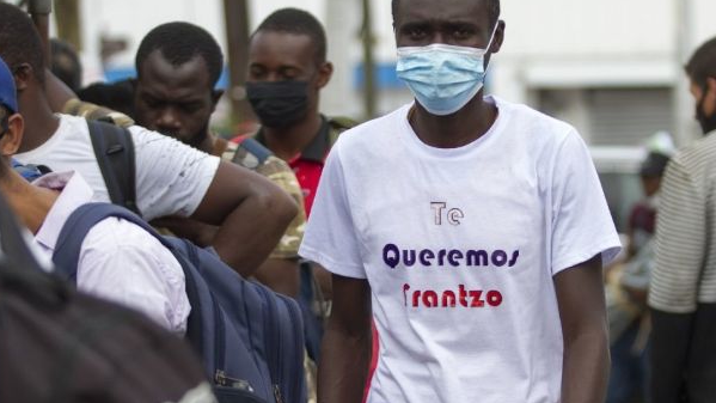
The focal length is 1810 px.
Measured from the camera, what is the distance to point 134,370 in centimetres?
233

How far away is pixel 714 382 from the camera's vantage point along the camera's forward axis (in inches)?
246

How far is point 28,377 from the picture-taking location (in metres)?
2.27

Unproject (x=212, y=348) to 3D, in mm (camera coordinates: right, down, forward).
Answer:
(-346, 348, 4292)

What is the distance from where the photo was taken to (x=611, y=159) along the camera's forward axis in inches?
554

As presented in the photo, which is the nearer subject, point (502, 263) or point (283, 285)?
point (502, 263)

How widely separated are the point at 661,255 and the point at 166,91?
5.85 ft

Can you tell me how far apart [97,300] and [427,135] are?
216 cm

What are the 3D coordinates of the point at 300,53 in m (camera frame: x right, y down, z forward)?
(-0.22, -0.57, 6.97)

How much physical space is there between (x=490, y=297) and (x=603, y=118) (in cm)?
3009

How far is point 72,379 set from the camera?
89.5 inches

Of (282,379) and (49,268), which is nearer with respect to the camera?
(49,268)

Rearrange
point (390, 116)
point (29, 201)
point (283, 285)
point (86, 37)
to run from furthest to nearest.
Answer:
point (86, 37)
point (283, 285)
point (390, 116)
point (29, 201)

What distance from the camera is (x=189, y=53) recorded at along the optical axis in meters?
6.12

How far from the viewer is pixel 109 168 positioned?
16.1ft

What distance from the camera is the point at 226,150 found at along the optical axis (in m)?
6.25

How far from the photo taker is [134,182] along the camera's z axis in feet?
16.2

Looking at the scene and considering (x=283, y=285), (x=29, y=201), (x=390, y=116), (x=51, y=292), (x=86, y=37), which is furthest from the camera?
(x=86, y=37)

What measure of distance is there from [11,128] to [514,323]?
1305 mm

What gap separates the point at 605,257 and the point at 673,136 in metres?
26.6

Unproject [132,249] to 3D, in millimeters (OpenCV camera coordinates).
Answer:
(-468, 99, 3750)

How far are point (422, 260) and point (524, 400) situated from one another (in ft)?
1.35
